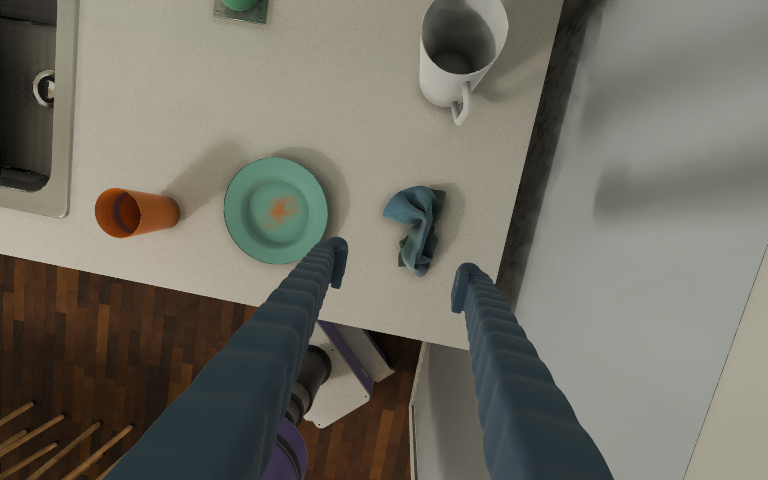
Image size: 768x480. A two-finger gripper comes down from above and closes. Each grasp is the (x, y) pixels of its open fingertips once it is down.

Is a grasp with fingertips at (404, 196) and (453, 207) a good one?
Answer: No

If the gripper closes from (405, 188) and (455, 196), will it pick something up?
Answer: No

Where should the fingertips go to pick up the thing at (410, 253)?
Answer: [[398, 231], [448, 239]]

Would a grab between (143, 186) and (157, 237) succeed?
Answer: Yes

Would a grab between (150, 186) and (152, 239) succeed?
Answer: Yes

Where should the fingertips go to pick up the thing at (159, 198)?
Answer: [[150, 184], [152, 240]]

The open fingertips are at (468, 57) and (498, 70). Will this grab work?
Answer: No

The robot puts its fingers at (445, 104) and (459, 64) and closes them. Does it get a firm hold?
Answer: Yes

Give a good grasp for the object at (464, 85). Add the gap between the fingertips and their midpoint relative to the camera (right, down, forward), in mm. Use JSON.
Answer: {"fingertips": [[415, 74], [476, 96]], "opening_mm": 84, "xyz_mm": [80, -198, 369]}

